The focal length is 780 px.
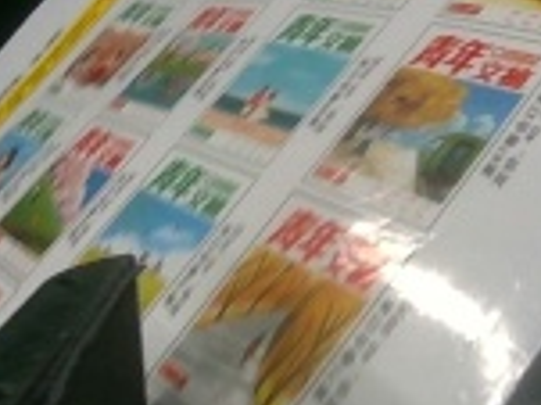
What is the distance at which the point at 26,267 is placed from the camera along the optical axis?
0.170 metres

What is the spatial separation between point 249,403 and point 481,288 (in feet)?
0.110

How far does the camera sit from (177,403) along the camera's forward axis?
0.111 m

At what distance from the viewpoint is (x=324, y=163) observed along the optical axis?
0.443 feet

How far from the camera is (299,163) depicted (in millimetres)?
140

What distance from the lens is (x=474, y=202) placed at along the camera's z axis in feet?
0.337

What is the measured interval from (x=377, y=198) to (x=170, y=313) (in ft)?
0.131

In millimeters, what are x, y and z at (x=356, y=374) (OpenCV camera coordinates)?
(11, 21, 94)

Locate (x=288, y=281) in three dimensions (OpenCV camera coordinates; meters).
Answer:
(0.003, 0.012, 0.116)

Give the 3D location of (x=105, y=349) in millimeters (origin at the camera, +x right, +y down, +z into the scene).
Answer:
(-18, 16, 86)

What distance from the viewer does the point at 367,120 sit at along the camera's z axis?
136 mm

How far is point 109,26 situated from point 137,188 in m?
0.066

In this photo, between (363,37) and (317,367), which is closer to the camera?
(317,367)

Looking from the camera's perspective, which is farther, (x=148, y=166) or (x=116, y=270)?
(x=148, y=166)

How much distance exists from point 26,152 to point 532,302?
145mm

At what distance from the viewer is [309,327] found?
10.4 cm

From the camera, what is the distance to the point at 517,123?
11.0 centimetres

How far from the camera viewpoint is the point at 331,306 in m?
0.105

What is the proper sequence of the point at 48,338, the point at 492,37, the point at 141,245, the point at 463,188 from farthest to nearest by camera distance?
the point at 141,245 > the point at 492,37 > the point at 463,188 > the point at 48,338

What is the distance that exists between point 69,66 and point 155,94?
0.039 m

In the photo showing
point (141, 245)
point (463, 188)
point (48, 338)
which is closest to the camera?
point (48, 338)

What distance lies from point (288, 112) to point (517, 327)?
0.261 feet

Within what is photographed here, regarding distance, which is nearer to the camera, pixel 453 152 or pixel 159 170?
pixel 453 152
